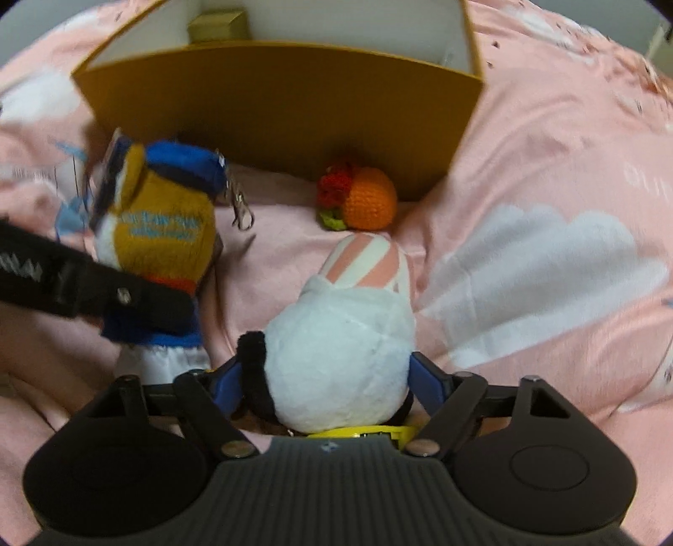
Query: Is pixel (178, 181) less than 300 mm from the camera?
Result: yes
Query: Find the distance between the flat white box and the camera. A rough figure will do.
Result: I can't tell, because I don't see any flat white box.
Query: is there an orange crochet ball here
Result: yes
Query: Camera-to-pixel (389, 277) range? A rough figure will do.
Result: About 152 mm.
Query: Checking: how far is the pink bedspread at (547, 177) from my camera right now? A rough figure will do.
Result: I'd say 143 mm.
